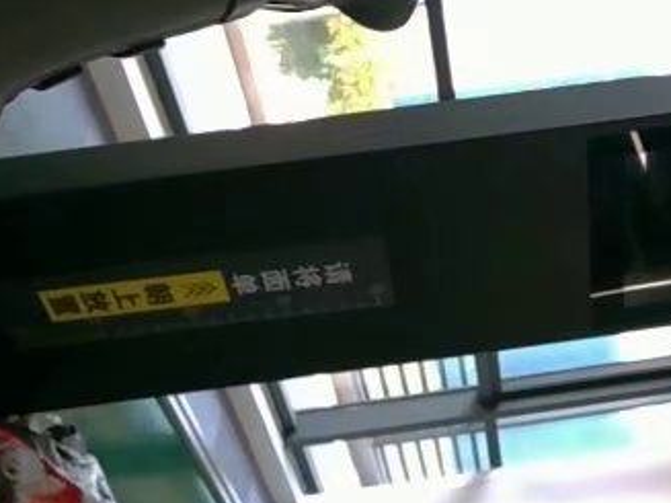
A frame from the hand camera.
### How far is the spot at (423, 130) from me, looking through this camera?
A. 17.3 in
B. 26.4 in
A

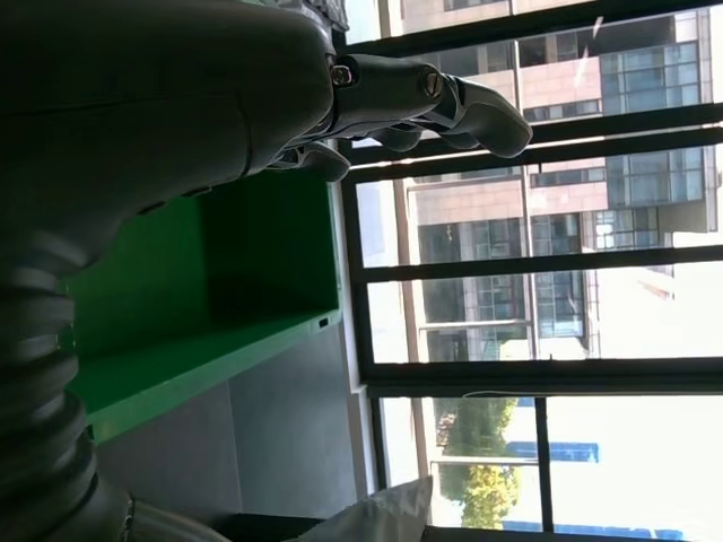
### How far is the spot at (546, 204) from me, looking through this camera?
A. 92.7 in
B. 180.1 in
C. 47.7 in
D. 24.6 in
A

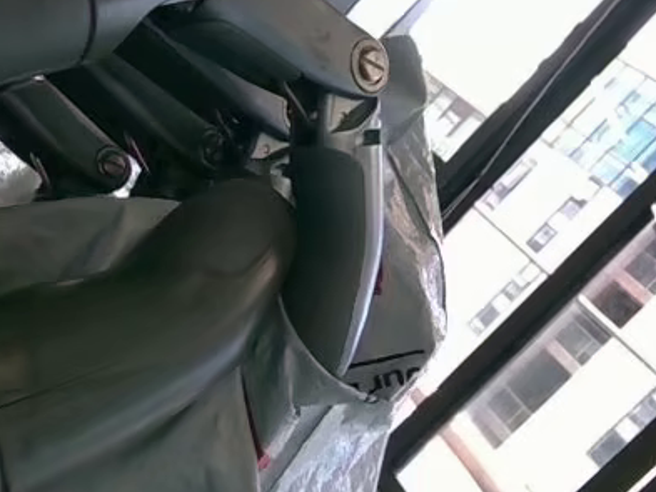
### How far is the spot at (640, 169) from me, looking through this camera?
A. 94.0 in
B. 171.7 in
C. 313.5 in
A

